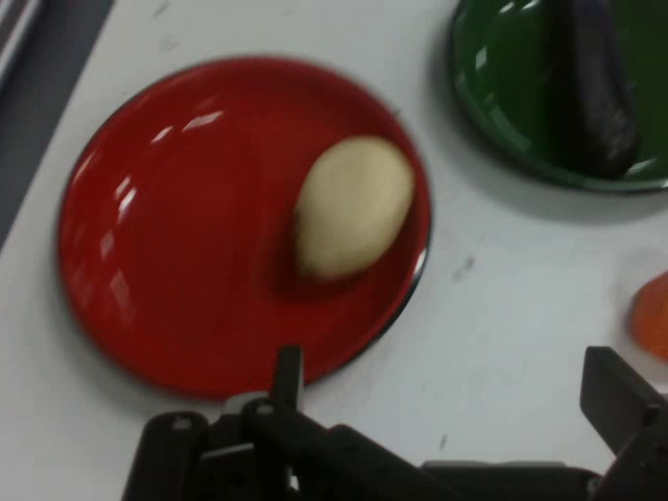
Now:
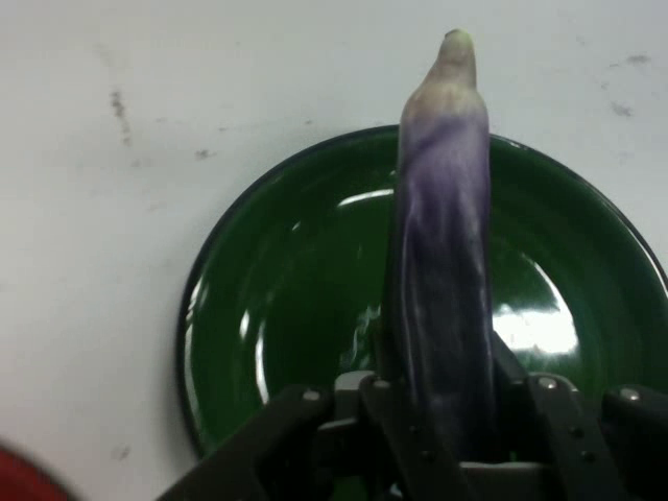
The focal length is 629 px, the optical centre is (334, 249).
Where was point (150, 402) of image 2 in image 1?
[409, 75]
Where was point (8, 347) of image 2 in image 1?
[324, 35]
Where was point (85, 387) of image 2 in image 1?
[370, 62]
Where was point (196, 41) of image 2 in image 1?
out of view
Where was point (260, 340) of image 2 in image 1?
[483, 46]
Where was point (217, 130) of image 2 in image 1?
out of view
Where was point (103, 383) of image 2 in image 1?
[381, 62]
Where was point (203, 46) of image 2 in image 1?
out of view
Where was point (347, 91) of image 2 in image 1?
out of view
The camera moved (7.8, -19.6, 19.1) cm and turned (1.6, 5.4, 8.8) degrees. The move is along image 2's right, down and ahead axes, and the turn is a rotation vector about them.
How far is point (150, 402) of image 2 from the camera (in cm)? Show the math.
Match in image 1: (409, 75)
Lens distortion: small
Corrected for the turn = (409, 75) rotated by (-1.6, -5.4, -8.8) degrees = (324, 90)
Shift in y = 90 - 402 = -312 px
Pixels from centre = 90 - 249 = -159 px
Depth = (focal length * move down - pixels from centre * move ahead) / shift = (629 * (-19.6) - (-159) * 19.1) / (-312) = (-12328.4 - (-3036.9)) / (-312) = -9291.5 / (-312) = 29.8 cm
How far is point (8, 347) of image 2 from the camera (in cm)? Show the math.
Match in image 1: (324, 35)
Lens distortion: small
Corrected for the turn = (324, 35) rotated by (-1.6, -5.4, -8.8) degrees = (234, 61)
Shift in y = 61 - 347 = -286 px
Pixels from centre = 61 - 249 = -188 px
Depth = (focal length * move down - pixels from centre * move ahead) / shift = (629 * (-19.6) - (-188) * 19.1) / (-286) = (-12328.4 - (-3590.8)) / (-286) = -8737.6 / (-286) = 30.6 cm
